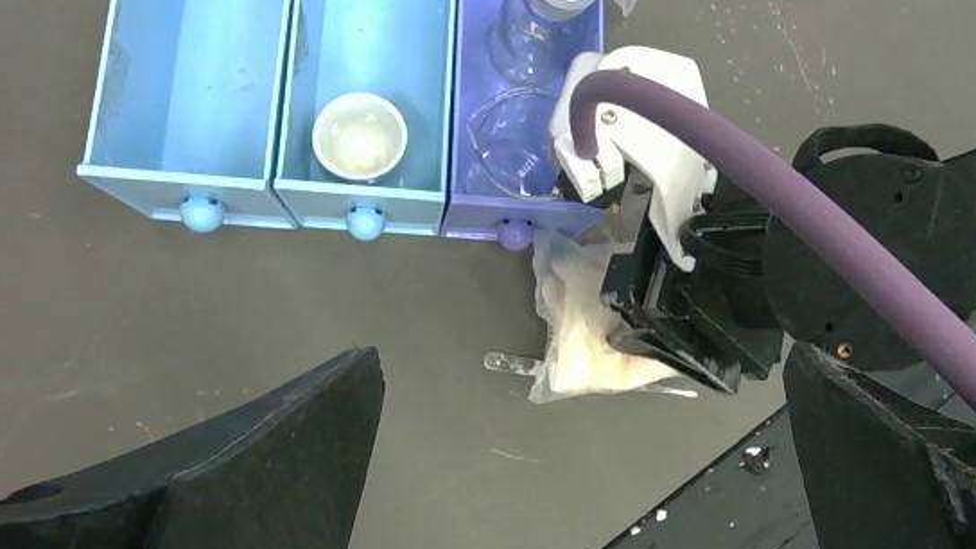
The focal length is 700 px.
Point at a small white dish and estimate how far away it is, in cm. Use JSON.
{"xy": [361, 130], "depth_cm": 35.7}
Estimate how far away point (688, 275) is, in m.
0.270
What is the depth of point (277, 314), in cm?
36.6
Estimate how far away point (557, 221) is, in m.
0.355
